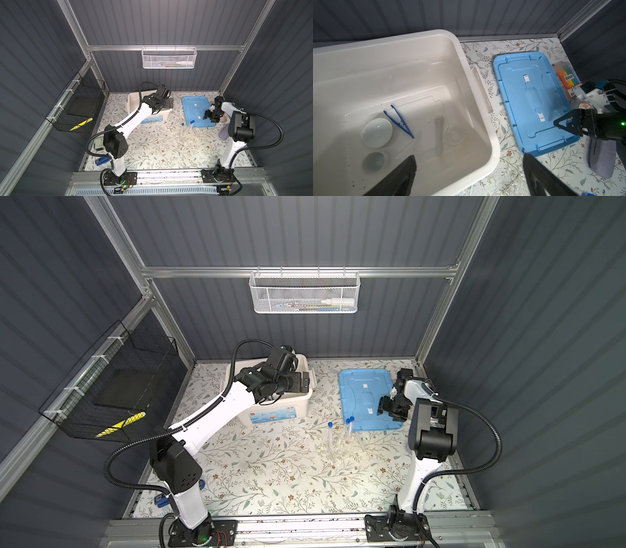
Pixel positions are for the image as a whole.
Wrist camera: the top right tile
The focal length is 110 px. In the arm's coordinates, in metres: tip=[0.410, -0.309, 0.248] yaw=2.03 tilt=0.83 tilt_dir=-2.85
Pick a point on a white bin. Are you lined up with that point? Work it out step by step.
White bin: pixel (494, 152)
Where the gripper would land if lowered straight down: (453, 147)
Offset right in the image ~ 0.047 m
Offset up in the image ~ 0.001 m
Image right, in the arm's axes = (cos(yaw), sin(yaw)) = (cos(2.03), sin(2.03)) = (-0.443, 0.896)
Image up, in the arm's axes = (-sin(yaw), cos(yaw)) = (-0.896, -0.443)
Move = offset right * image right + offset up * image up = 0.047 * (-0.443, 0.896) + 0.001 * (-0.896, -0.443) = (-0.022, 0.042) m
Target = tip + move = (0.410, -0.309) + (-0.022, 0.042) = (0.388, -0.267) m
Length of the move = sqrt((-0.022)**2 + 0.042**2) = 0.047 m
Lined up (within 0.02 m)? 0.047 >= 0.02, so no
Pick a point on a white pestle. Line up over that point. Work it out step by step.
White pestle: pixel (438, 134)
Where the gripper would land if lowered straight down: (453, 147)
Offset right in the image ~ -0.044 m
Offset up in the image ~ 0.034 m
Image right, in the arm's axes = (cos(yaw), sin(yaw)) = (cos(2.03), sin(2.03)) = (-0.443, 0.896)
Image up, in the arm's axes = (-sin(yaw), cos(yaw)) = (-0.896, -0.443)
Move = offset right * image right + offset up * image up = -0.044 * (-0.443, 0.896) + 0.034 * (-0.896, -0.443) = (-0.011, -0.054) m
Target = tip + move = (0.410, -0.309) + (-0.011, -0.054) = (0.399, -0.363) m
Length of the move = sqrt((-0.011)**2 + (-0.054)**2) = 0.055 m
Lined up already (within 0.02 m)? 0.055 >= 0.02, so no
